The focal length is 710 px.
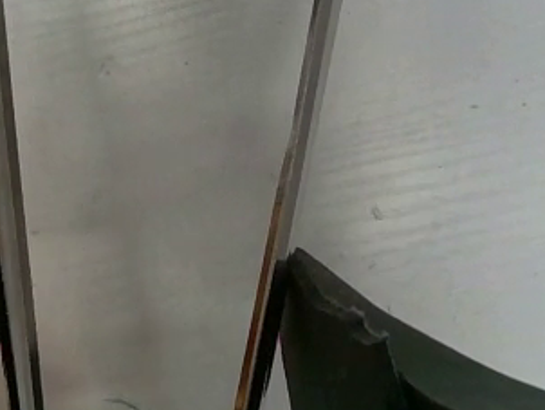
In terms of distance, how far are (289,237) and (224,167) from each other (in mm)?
26

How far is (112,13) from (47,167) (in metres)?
0.044

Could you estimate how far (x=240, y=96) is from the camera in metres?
0.182

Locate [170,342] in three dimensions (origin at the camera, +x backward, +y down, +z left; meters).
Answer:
(-0.201, 0.039, 0.029)

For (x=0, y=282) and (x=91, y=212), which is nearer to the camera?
(x=0, y=282)

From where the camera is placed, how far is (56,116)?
18.0 cm

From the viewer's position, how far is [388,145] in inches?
7.38

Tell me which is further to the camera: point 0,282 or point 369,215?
point 369,215

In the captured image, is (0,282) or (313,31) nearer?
(0,282)

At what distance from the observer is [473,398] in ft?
0.253

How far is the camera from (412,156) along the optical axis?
18.8 centimetres

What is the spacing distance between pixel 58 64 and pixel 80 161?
0.026 metres

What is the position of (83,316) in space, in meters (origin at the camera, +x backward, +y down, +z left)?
(-0.198, 0.032, 0.054)

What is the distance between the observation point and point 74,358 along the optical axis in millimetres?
202

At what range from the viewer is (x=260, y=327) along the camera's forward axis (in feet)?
0.594

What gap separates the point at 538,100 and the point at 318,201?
0.060 m

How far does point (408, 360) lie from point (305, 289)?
1.43 inches

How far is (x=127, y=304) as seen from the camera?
197 mm

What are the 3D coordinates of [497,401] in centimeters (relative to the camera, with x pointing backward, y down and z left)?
(-7.6, 2.0, -2.2)

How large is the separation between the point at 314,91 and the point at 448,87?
0.033m

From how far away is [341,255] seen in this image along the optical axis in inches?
7.70
